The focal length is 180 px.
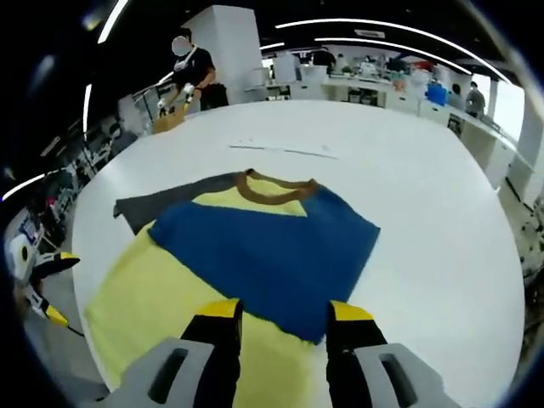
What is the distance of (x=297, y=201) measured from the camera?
0.247 meters

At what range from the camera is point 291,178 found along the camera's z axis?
0.299 m

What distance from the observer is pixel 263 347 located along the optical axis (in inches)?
5.19

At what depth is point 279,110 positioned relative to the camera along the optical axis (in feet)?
2.226

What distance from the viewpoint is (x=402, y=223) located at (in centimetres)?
20.2

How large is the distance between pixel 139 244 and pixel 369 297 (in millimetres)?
331

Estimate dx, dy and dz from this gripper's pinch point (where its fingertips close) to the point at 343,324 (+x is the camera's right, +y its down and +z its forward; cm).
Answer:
(2.0, -0.3, -5.2)

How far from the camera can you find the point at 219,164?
379 millimetres

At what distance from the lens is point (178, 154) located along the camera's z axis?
19.65 inches

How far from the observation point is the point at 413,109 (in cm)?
131.4

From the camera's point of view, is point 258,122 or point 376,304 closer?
point 376,304

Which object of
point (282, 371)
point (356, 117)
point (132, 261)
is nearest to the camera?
point (282, 371)

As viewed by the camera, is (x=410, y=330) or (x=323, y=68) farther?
(x=323, y=68)

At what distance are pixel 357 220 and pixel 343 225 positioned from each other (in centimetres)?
2.1

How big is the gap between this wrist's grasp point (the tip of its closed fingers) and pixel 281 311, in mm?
38

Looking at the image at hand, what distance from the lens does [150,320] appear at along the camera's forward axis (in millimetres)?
151

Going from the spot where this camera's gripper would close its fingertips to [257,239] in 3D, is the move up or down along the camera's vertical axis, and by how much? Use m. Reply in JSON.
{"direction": "up", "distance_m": 0.032}

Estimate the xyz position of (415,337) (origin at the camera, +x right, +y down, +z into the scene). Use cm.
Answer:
(12.8, 11.3, 10.8)

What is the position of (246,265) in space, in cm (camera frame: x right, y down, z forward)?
(-3.8, 5.0, 18.9)

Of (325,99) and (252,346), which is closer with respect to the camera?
(252,346)

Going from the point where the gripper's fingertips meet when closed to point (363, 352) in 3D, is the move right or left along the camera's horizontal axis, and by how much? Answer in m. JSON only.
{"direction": "right", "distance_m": 0.020}

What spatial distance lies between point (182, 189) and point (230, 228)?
0.183 metres

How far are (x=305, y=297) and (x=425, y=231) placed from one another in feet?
0.604

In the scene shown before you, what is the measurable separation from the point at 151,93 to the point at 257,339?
6439 millimetres

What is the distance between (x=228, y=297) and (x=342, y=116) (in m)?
0.639

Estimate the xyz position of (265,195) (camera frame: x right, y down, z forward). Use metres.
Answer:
(-0.024, -0.035, 0.267)

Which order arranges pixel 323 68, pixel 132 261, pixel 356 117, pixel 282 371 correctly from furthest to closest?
1. pixel 323 68
2. pixel 356 117
3. pixel 132 261
4. pixel 282 371
